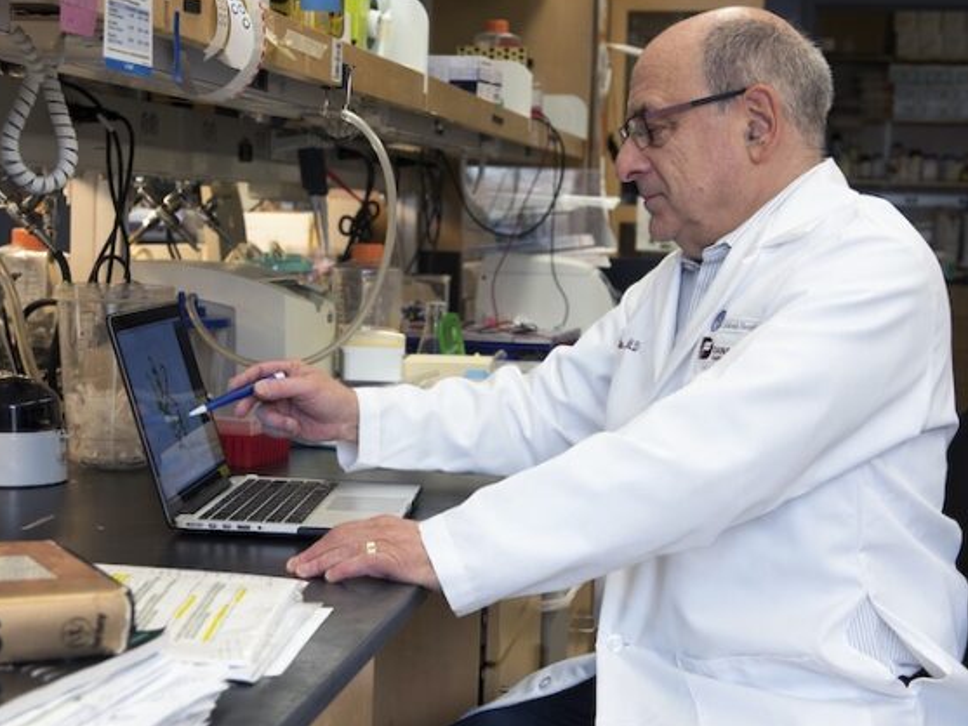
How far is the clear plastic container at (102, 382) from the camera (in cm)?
219.3
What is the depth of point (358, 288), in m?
3.289
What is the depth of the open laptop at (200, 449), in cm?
189.5
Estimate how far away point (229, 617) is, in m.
1.325
